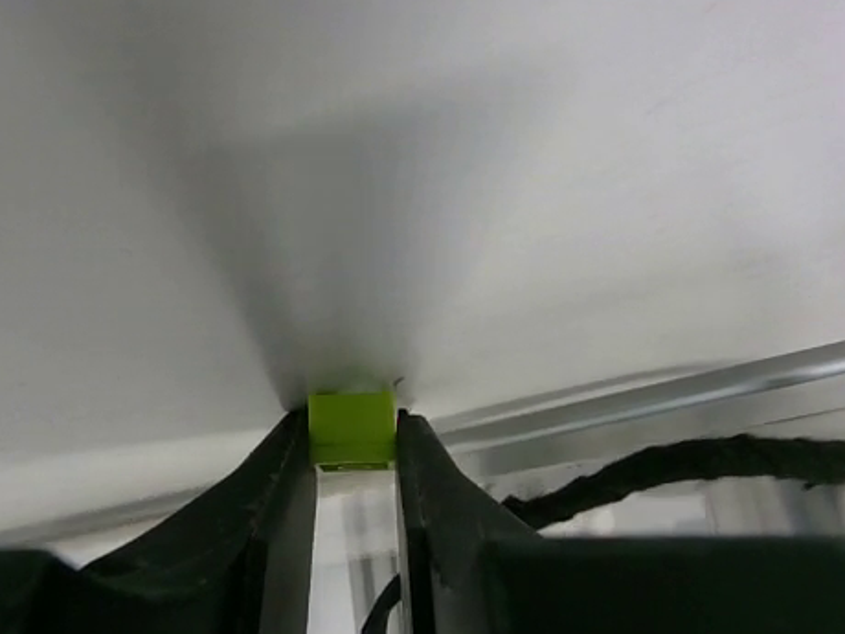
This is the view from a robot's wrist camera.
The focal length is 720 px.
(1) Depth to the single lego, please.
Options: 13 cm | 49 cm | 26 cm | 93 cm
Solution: 13 cm
